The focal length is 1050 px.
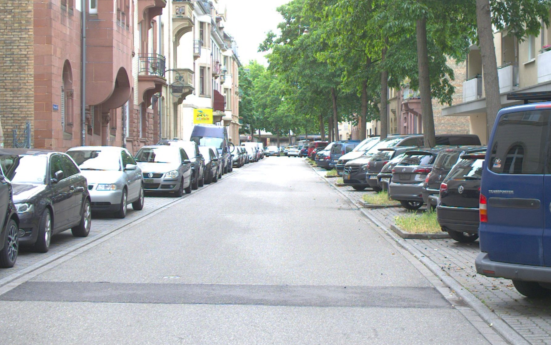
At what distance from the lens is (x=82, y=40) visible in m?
32.1

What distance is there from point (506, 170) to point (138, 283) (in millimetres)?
4197

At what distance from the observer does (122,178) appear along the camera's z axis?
2100 cm

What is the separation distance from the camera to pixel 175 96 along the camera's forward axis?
56072 mm

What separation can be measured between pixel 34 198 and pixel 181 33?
1727 inches

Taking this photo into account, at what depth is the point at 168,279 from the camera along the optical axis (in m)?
11.8

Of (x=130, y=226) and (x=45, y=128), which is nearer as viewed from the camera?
(x=130, y=226)

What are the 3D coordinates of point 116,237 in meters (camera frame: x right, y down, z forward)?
(-2.56, 1.04, 17.06)

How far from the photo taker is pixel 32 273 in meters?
12.3

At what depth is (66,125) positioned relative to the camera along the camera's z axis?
29784 millimetres

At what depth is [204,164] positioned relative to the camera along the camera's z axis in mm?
35598

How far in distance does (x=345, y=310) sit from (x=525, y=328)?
1718mm

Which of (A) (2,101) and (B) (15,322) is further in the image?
(A) (2,101)

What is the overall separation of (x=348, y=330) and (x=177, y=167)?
70.8 feet

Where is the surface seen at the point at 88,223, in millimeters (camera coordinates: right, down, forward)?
(-2998, 807, 16878)

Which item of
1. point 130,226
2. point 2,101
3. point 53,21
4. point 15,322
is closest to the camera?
point 15,322

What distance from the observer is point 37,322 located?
8.91m

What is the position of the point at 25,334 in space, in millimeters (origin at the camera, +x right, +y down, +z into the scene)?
(-2021, 1294, 8517)

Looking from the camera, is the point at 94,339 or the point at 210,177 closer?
the point at 94,339

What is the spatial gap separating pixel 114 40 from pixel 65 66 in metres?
3.75

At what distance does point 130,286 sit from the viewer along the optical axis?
445 inches

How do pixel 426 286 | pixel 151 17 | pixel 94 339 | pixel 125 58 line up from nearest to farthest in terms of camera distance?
pixel 94 339, pixel 426 286, pixel 125 58, pixel 151 17

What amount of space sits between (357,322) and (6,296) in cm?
364
